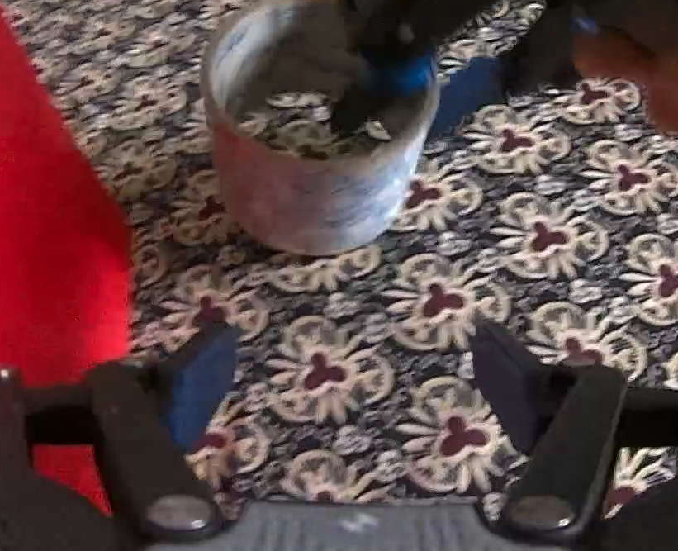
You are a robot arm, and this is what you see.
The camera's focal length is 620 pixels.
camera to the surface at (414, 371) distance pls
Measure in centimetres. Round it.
21 centimetres.
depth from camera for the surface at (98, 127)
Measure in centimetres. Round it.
30 centimetres.
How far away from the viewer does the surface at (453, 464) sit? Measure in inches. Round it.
8 inches.
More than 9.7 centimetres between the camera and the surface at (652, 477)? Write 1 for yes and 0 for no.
1
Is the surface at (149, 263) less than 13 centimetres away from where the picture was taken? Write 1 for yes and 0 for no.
0
